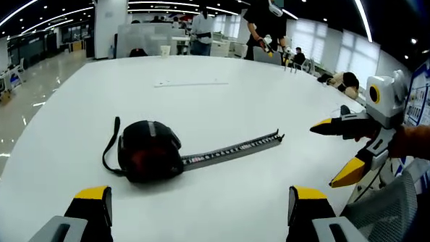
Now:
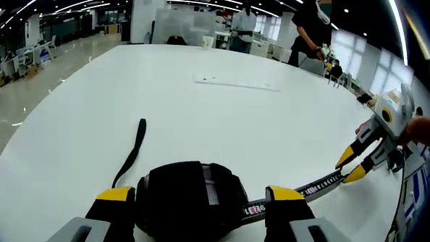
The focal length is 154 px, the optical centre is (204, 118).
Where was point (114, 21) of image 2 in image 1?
[77, 37]
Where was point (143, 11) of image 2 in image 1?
[105, 24]
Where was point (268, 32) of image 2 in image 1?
[228, 31]
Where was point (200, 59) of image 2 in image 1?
[159, 67]
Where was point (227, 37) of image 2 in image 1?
[188, 41]
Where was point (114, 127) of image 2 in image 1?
[97, 126]
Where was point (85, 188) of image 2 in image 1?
[83, 166]
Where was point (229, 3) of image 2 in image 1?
[188, 7]
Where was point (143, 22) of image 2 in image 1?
[106, 36]
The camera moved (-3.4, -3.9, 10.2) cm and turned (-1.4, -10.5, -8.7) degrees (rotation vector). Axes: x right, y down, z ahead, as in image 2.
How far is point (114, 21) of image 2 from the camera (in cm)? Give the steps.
Match in image 1: (77, 37)
Lens distortion: too large to triangulate
Depth ≈ 388.4 cm
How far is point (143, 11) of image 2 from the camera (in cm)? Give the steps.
Match in image 1: (105, 24)
Lens distortion: too large to triangulate
Depth ≈ 377.7 cm
